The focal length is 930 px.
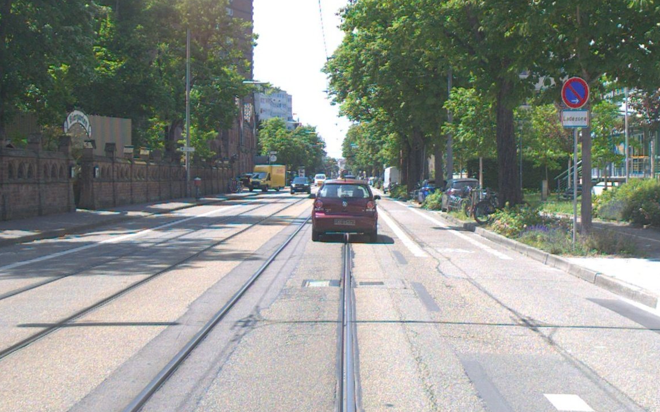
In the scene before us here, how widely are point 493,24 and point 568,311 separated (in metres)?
12.5

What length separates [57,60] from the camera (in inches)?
1519

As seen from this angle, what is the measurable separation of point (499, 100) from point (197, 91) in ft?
139

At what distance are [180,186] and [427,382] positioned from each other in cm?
5564

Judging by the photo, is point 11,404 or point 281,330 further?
point 281,330

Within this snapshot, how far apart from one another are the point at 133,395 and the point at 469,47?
23.2m

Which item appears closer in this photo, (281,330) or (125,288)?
(281,330)

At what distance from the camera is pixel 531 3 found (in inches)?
791

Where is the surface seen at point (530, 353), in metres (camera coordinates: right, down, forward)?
(1.79, 1.25, 8.18)

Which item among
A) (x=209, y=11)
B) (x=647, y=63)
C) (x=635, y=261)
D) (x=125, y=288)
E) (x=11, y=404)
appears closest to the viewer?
(x=11, y=404)

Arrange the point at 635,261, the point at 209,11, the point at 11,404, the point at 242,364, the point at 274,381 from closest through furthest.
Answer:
the point at 11,404
the point at 274,381
the point at 242,364
the point at 635,261
the point at 209,11

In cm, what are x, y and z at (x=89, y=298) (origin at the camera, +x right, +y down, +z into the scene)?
(-304, 112, 1188)

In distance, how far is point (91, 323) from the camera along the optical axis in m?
9.89

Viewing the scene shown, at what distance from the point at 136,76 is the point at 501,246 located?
37.7m

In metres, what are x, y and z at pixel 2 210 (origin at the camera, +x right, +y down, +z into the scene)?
(-10.47, 0.13, 30.03)

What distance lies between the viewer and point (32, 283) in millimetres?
13761

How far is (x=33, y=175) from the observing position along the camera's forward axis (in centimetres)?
3344

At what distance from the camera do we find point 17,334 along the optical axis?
9239 millimetres

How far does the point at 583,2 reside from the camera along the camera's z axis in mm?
18095

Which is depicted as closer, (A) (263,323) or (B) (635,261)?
(A) (263,323)

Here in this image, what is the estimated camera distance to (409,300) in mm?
11607

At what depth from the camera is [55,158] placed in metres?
35.4

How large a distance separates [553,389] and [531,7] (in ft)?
43.4
